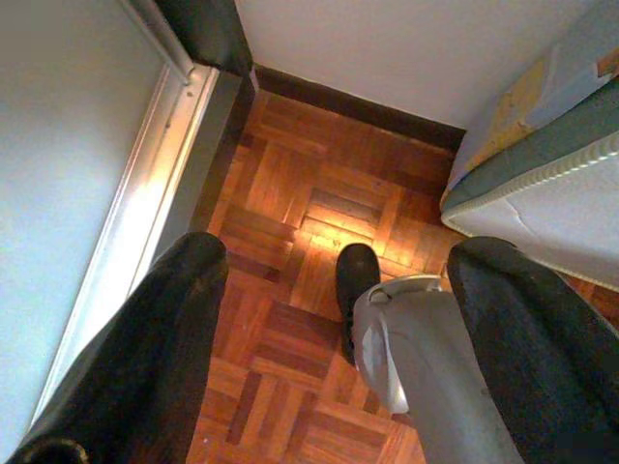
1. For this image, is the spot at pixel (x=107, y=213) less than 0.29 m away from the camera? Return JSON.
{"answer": false}
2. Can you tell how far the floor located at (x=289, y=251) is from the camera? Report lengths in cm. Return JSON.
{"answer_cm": 66.4}
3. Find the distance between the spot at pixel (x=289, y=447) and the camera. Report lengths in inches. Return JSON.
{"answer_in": 25.3}
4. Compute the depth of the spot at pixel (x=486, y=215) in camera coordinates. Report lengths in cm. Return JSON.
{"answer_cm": 45.6}
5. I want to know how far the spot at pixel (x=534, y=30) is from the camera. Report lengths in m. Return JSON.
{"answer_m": 0.343}
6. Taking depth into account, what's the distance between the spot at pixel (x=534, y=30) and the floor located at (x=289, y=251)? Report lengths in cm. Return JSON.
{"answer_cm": 44.9}
